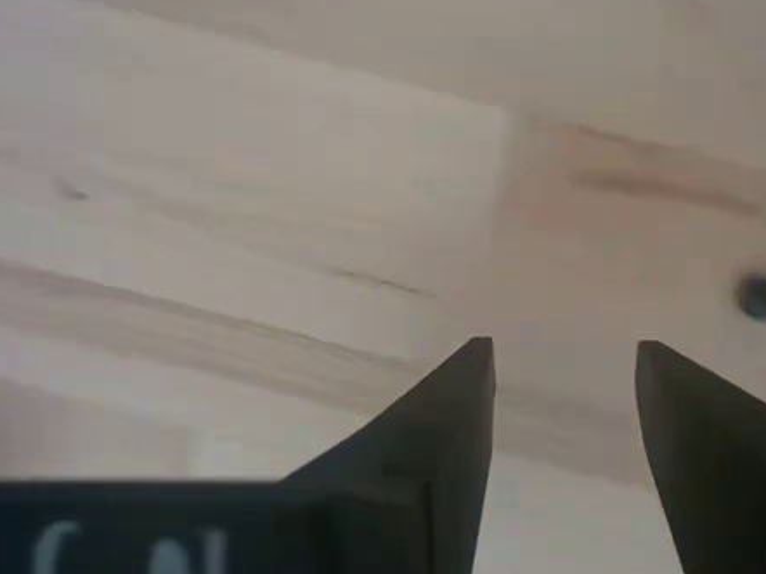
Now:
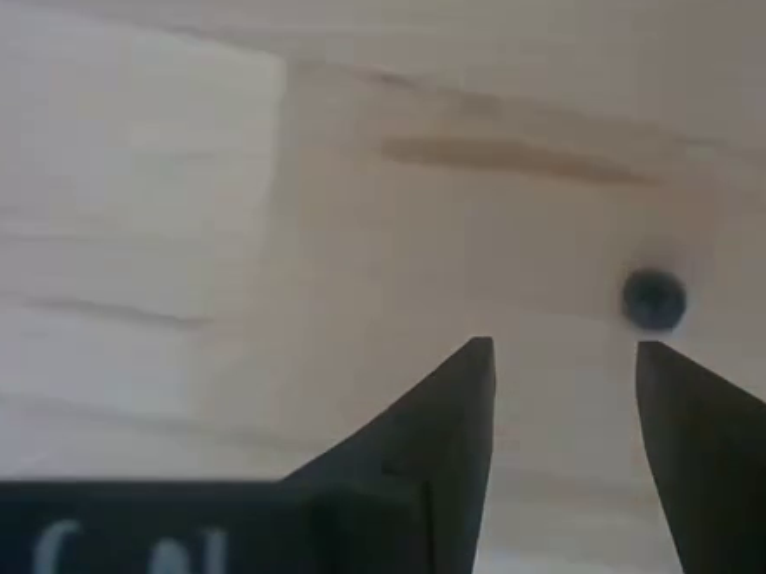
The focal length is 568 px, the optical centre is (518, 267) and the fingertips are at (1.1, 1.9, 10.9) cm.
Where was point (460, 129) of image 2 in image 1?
[631, 166]
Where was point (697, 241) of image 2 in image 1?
out of view
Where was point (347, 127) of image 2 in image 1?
[549, 162]
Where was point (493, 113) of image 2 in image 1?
[655, 156]
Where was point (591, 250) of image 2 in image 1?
[716, 258]
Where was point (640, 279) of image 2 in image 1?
[751, 282]
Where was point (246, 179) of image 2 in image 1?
[472, 195]
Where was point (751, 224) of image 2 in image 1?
out of view
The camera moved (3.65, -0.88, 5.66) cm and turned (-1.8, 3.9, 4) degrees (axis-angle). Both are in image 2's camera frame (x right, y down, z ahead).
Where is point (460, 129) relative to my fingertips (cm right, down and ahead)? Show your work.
Match in image 1: (631, 166)
Lens distortion: small
With the camera's turn undone = (631, 166) rotated by (1.8, -3.9, -4) degrees = (584, 142)
Disparity in x = 584 - 460 = 124 px
Pixels from centre = 584 - 518 = 66 px
Depth = (focal length × move right - pixels from centre × move ahead) / disparity = (568 × 3.65 - 66 × 5.66) / 124 = (2073.2 - 373.56) / 124 = 1699.64 / 124 = 13.7 cm
Right of the camera = (x - centre x) × depth / focal length = (460 - 518) × 13.7 / 568 = -1.4 cm
Down from the camera = (y - centre y) × depth / focal length = (129 - 267) × 13.7 / 568 = -3.3 cm
Offset = (right, down, depth) - fingertips = (-1.4, -3.3, 13.7) - (1.1, 1.9, 10.9) = (-2.5, -5.2, 2.8) cm
Between the fingers? no
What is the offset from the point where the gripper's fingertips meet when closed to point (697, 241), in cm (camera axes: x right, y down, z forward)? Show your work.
Match in image 1: out of view, so can't triangulate
Depth by eye ≈ 14.8 cm
Right of the camera = (x - centre x) × depth / focal length = (697 - 518) × 14.8 / 568 = 4.7 cm
Down from the camera = (y - centre y) × depth / focal length = (241 - 267) × 14.8 / 568 = -0.7 cm
Offset = (right, down, depth) - fingertips = (4.7, -0.7, 14.8) - (1.1, 1.9, 10.9) = (3.6, -2.6, 3.9) cm
Between the fingers? no
